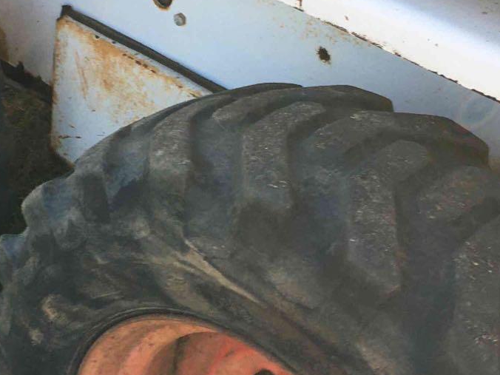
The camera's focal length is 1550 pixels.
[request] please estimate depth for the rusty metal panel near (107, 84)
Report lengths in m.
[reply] I'd say 2.001 metres.
